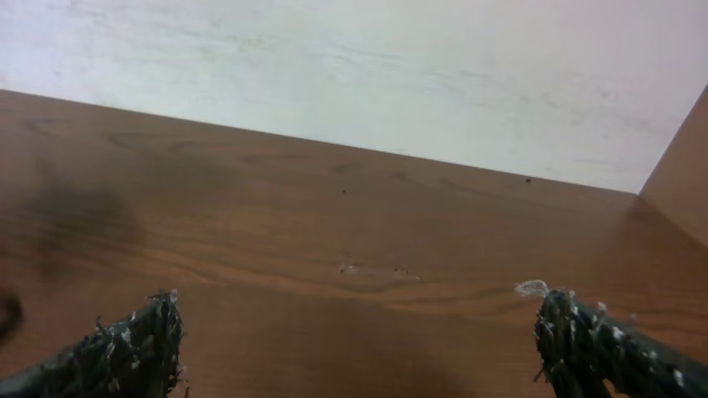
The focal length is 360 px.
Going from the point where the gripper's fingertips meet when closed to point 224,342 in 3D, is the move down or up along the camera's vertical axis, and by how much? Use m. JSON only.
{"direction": "down", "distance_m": 0.074}

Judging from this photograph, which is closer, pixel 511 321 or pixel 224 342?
pixel 224 342

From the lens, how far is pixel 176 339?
0.313ft

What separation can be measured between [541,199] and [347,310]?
1.368ft

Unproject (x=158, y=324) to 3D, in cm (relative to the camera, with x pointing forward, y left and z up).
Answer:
(8.6, 4.7, -3.1)

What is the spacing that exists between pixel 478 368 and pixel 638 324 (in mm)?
208

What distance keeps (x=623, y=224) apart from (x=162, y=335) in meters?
0.659

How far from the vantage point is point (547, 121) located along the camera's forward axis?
0.586 m

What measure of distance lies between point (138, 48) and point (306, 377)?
0.536 meters

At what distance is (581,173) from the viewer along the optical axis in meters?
0.631

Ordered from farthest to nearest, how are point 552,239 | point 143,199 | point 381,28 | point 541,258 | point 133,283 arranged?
point 381,28 → point 552,239 → point 541,258 → point 143,199 → point 133,283

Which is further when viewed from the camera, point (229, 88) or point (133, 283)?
point (229, 88)

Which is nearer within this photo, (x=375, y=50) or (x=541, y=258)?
(x=541, y=258)

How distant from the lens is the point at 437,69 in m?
0.546

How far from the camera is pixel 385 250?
0.396 metres

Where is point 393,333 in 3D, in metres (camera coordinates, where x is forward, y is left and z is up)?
(0.301, -0.036, -0.114)

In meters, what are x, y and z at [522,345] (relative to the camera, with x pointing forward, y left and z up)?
(0.313, -0.151, -0.130)

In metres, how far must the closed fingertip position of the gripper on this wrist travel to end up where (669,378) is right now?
0.064

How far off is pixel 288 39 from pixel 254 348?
43.4cm

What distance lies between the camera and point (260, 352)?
26.7 cm

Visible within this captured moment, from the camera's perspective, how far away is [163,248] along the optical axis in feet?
1.117

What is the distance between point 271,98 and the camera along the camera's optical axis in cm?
57.4

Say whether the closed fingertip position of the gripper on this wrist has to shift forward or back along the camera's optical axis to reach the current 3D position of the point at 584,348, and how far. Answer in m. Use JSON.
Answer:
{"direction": "back", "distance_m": 0.023}

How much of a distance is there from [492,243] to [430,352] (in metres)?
0.198

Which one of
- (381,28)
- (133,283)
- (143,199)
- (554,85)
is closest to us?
(133,283)

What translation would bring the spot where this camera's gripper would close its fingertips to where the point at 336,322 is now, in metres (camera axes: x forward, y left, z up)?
(0.207, 0.012, -0.070)

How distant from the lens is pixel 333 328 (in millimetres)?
295
